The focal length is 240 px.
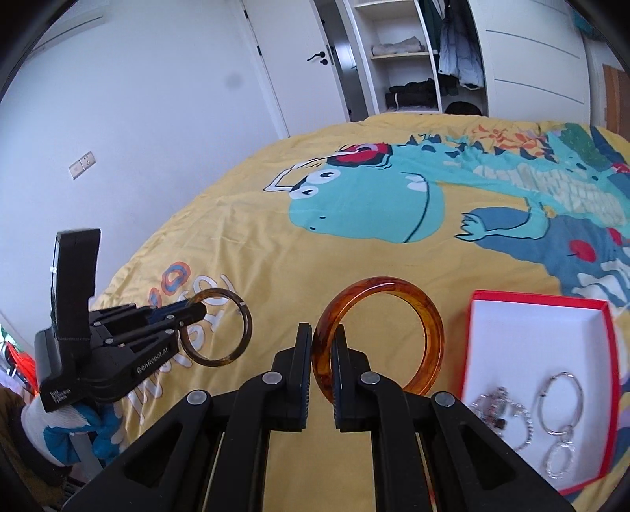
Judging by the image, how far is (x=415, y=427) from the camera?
0.062m

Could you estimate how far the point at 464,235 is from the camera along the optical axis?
1.030 ft

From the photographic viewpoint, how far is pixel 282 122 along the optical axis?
2.015m

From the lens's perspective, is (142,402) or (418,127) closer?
(142,402)

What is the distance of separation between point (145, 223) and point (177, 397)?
1406 millimetres

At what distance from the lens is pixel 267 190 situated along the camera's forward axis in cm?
62.1

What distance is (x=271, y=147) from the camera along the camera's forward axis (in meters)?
1.044

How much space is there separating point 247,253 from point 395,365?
318 mm

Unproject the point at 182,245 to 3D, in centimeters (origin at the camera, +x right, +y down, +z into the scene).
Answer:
(-34.7, -5.9, 53.9)

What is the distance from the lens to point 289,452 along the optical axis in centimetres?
18.7

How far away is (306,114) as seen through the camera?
1738 mm

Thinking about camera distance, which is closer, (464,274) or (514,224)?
(464,274)

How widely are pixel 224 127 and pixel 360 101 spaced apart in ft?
3.634

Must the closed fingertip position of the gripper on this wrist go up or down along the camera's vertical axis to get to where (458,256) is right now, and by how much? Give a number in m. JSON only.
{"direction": "up", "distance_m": 0.053}

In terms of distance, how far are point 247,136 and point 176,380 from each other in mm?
2071

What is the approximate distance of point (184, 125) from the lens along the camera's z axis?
4.219 ft

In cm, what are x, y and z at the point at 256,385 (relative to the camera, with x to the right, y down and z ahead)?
(-2.1, 3.9, 7.2)

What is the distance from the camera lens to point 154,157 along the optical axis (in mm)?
1162

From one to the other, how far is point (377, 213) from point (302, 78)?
174.4 cm

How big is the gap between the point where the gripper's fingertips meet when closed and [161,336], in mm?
114

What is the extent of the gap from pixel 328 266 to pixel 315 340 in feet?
0.788

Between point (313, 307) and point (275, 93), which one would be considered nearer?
point (313, 307)

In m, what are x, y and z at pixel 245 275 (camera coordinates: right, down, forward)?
(-0.125, 0.012, 0.391)

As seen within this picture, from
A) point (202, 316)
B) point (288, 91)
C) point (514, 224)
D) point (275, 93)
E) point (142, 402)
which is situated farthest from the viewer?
point (275, 93)

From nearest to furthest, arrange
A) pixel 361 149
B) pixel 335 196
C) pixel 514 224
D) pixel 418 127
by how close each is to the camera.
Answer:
1. pixel 514 224
2. pixel 335 196
3. pixel 361 149
4. pixel 418 127

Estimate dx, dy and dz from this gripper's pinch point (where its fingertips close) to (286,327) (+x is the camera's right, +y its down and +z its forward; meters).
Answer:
(-0.045, 0.039, 0.172)

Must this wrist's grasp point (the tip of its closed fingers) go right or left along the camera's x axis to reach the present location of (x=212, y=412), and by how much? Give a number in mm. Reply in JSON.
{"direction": "left", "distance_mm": 35}
